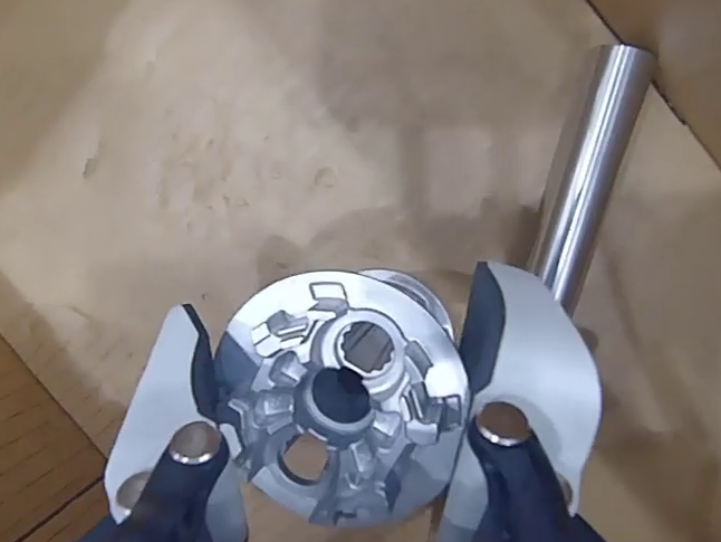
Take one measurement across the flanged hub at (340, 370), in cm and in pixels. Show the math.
Physical size ≈ 5.1 cm
Edge pixels: (330, 272), (358, 524)
Size in the image = √((358 - 330)² + (524 - 272)²) = 254 px
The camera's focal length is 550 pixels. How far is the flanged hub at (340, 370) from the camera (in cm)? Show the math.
Distance = focal length × physical size / size in the image = 550 × 5.1 / 254 = 11.0 cm
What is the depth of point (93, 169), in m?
0.178
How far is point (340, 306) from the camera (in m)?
0.108
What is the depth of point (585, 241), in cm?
13.9
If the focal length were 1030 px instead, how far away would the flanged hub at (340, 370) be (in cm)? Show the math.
Distance = focal length × physical size / size in the image = 1030 × 5.1 / 254 = 20.7 cm
